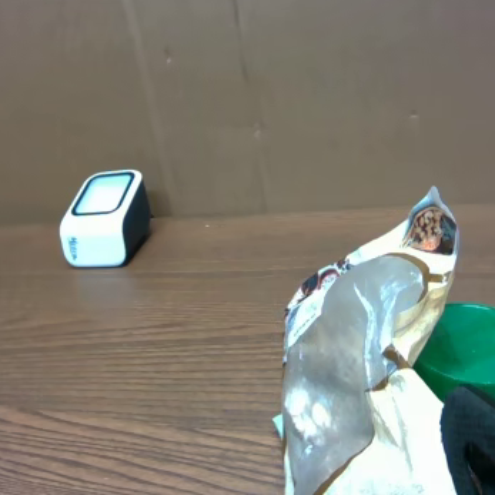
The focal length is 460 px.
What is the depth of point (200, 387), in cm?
36.0
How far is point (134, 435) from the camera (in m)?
0.328
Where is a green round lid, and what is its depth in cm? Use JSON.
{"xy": [482, 355], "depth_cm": 23.1}
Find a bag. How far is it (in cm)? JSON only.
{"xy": [365, 365], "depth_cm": 19.9}
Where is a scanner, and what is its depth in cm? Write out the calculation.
Position in the image: (107, 218)
Edge pixels: (62, 218), (150, 218)
Size in the image = 150 − 62 = 88 px
Real size ≈ 11.4 cm
Depth = focal length × real size / size in the image = 460 × 11.4 / 88 = 59.6 cm
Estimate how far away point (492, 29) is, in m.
0.474
